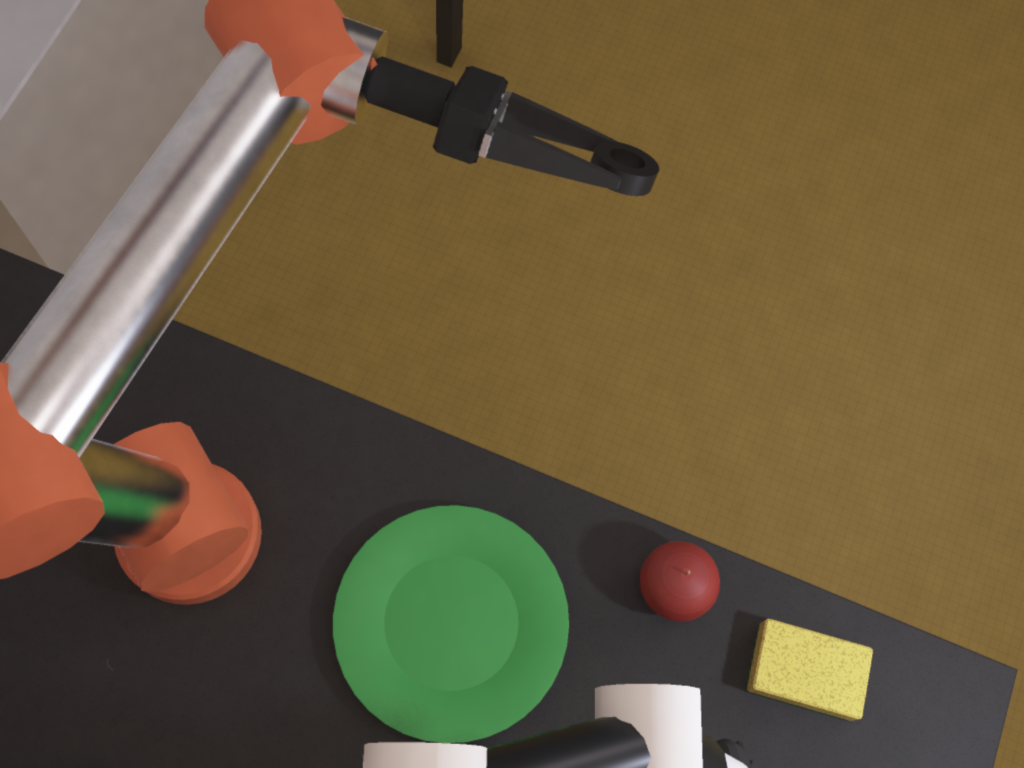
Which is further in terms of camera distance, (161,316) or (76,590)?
(76,590)

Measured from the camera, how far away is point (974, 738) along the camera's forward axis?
1.15 meters

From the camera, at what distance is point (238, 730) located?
1116mm

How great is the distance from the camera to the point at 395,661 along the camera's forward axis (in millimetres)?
1142

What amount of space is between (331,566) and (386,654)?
0.10m

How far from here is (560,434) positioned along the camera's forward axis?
81.56 inches

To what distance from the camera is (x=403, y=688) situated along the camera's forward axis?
3.706ft

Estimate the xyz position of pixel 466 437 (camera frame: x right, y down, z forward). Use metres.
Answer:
(-0.079, 0.093, 2.060)

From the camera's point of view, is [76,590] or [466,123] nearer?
[466,123]

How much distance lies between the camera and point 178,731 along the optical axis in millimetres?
1112

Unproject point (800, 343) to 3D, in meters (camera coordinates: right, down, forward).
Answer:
(0.527, -0.074, 2.159)

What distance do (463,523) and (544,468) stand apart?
870 millimetres

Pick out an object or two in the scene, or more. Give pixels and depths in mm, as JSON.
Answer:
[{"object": "sponge", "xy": [809, 670], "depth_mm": 1135}]

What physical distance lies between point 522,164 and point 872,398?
1.34m

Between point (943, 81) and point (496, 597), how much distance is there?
1706 millimetres

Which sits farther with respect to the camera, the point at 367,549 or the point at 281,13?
the point at 367,549

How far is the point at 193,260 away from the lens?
2.909ft

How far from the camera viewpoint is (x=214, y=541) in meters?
1.04
